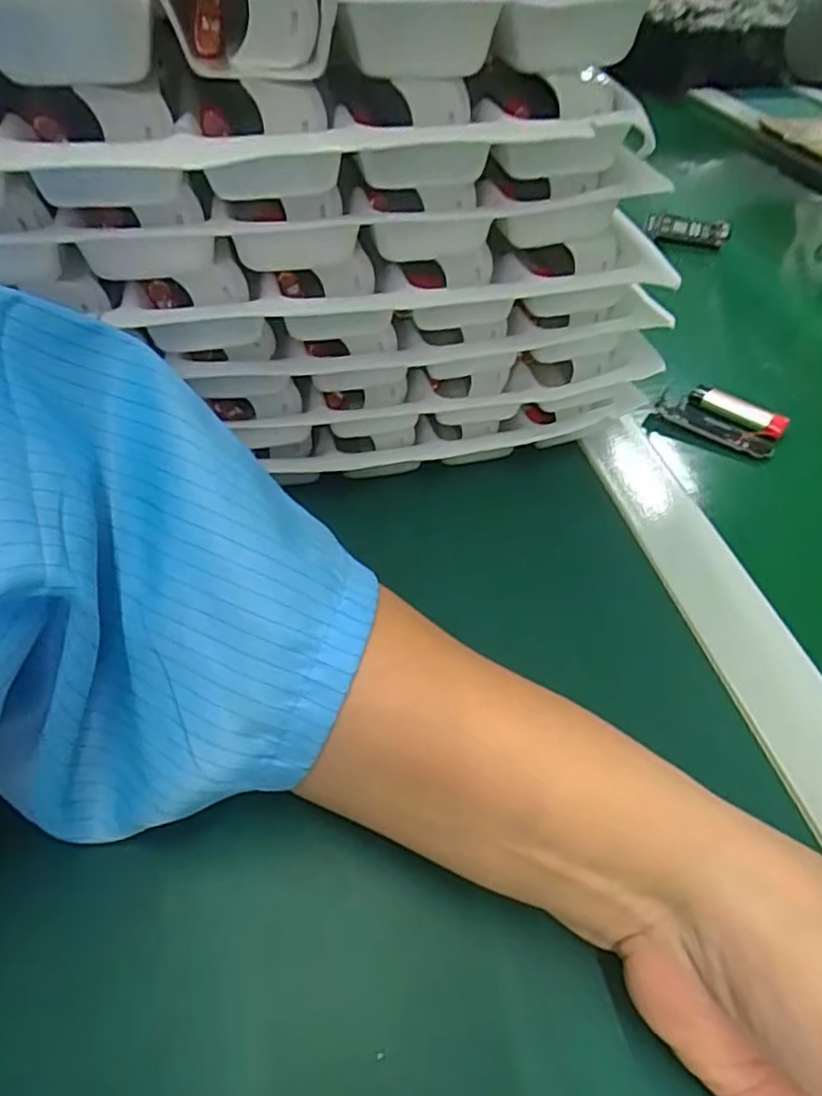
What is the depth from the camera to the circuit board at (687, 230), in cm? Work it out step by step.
Opposite edges: (645, 226), (730, 236)
Actual span across the view ≈ 7.2 cm
Apparent span = √((730 − 645)² + (236 − 226)²) = 86 px
Focal length ≈ 670 px
Distance from the camera = focal length × actual span / apparent span = 670 × 7.2 / 86 = 56.1 cm
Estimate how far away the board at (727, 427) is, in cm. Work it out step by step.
Opposite edges: (661, 396), (777, 442)
Actual span across the view ≈ 7.2 cm
Apparent span = √((777 − 661)² + (442 − 396)²) = 125 px
Distance from the camera = focal length × actual span / apparent span = 670 × 7.2 / 125 = 38.6 cm
